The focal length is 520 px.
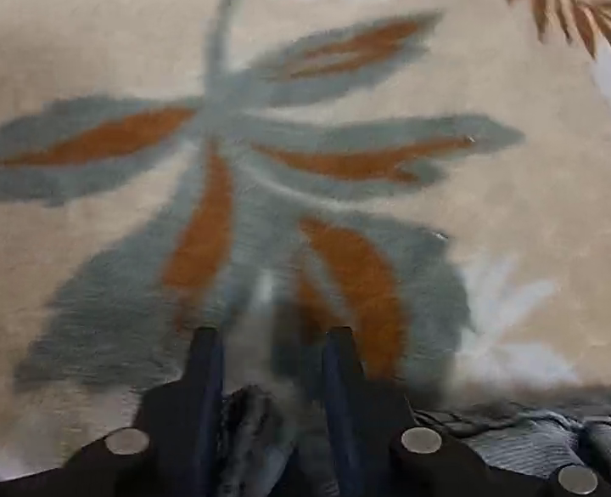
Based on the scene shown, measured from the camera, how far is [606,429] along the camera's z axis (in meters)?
0.139

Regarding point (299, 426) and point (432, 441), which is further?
point (299, 426)

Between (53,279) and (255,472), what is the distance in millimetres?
70

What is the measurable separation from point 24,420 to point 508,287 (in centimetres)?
14.0

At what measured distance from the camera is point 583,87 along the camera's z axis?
17.6 centimetres

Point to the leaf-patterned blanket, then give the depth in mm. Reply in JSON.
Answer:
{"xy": [69, 25], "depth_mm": 136}

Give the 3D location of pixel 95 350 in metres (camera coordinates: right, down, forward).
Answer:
(-0.052, 0.026, 0.122)

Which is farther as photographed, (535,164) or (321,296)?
(535,164)

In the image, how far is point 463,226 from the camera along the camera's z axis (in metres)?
0.148

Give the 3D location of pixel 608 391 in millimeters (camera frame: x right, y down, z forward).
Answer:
(106, 51, 155)

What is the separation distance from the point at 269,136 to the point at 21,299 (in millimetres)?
81

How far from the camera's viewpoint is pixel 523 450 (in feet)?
0.423

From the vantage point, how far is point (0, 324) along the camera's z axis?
117mm

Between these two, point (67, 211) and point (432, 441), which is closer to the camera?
point (432, 441)

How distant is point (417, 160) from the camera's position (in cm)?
14.9

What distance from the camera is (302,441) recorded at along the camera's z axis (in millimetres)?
128

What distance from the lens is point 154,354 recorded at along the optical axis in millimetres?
125

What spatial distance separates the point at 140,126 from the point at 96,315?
5.3 cm
